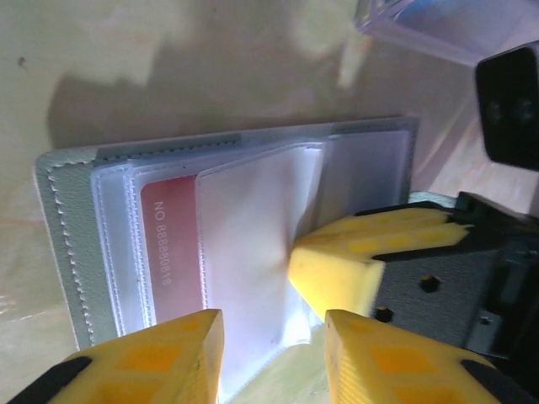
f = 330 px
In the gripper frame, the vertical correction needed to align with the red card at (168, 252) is 0.4 in up.
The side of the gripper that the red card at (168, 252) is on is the left.
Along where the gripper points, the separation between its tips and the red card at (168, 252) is 0.4 in.
